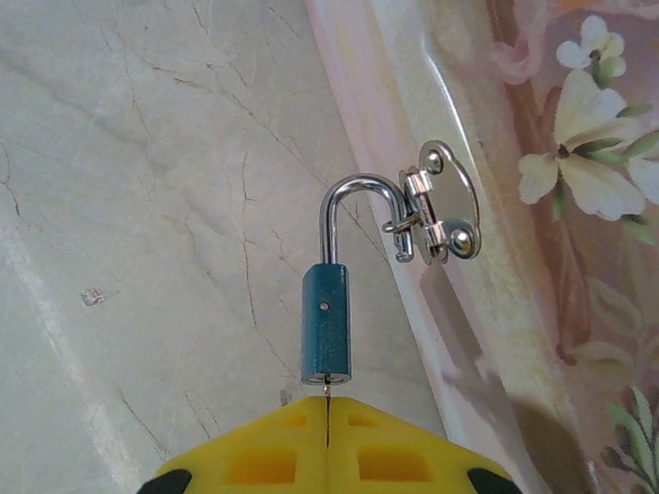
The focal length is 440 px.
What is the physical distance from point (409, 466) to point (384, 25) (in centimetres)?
8.2

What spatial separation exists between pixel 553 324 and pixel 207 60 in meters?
0.14

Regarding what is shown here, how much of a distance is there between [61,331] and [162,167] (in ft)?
0.21

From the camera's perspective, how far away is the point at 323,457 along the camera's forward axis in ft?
0.22

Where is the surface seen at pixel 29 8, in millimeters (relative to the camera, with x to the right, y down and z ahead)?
(-105, -84, 153)

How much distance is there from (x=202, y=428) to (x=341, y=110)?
4.76 inches

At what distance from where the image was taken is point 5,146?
0.484 ft

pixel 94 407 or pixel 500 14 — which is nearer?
pixel 500 14

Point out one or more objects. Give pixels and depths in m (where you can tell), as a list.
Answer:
- blue padlock (326,322): 0.089 m
- key (327,389)

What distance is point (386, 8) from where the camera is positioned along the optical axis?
86 millimetres

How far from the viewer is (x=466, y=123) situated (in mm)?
76

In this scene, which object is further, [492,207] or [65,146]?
[65,146]

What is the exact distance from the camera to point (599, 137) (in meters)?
0.08

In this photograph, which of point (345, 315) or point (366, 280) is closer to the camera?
point (345, 315)

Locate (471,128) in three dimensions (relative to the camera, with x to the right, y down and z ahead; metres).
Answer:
(0.024, -0.020, 0.076)

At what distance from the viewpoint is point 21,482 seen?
0.14 meters

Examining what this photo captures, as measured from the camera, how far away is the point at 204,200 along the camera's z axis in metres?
0.15

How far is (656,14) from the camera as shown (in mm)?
82
